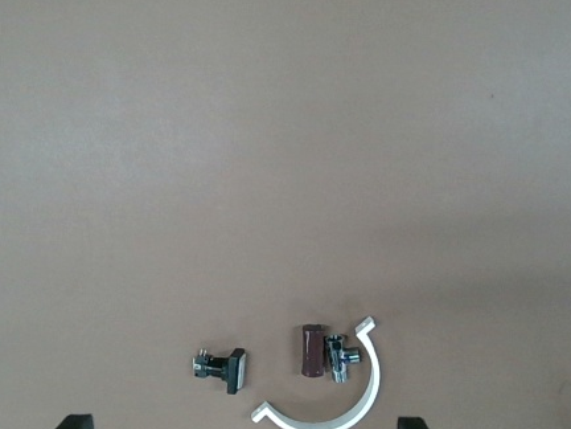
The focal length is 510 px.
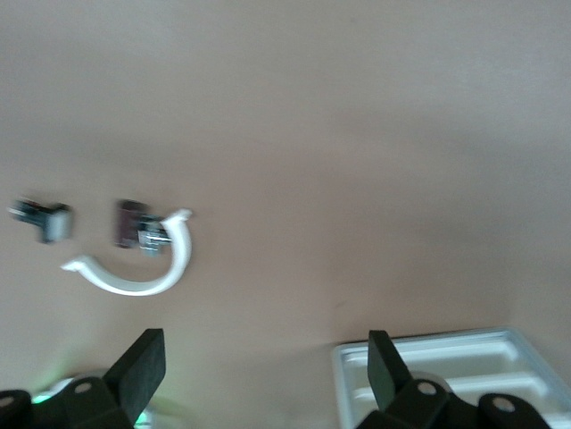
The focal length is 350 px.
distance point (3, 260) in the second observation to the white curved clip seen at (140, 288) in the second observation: 21 cm
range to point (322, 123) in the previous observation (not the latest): 63 cm
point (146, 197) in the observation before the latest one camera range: 63 cm
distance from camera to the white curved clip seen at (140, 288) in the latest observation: 51 cm
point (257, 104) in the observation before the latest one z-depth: 62 cm
